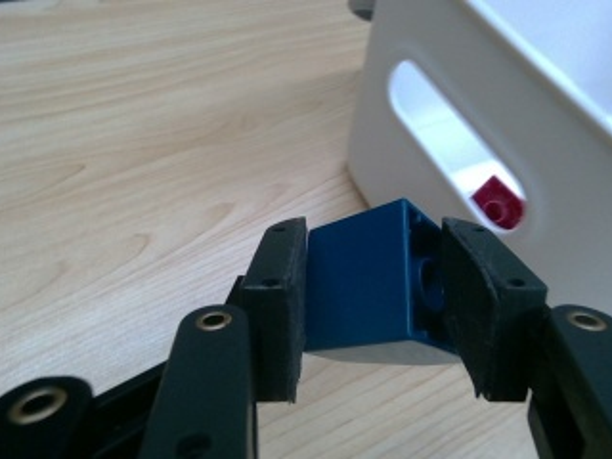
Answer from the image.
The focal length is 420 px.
the spot at pixel (354, 144) behind the spot at pixel (398, 394) (depth)	3 cm
the spot at pixel (354, 35) behind the spot at pixel (217, 349) (depth)	29 cm
the spot at pixel (306, 171) behind the spot at pixel (381, 176) (depth)	5 cm
